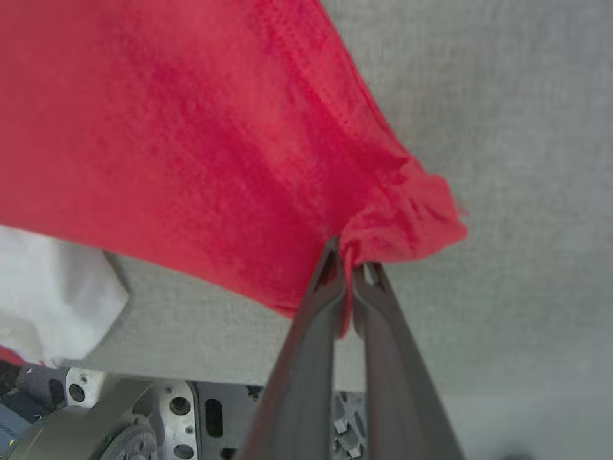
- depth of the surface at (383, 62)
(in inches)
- 3.9 inches.
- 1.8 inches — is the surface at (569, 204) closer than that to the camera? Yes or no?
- No.
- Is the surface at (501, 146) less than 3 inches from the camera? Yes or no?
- No.
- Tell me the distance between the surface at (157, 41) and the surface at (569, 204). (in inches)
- 6.1 inches.
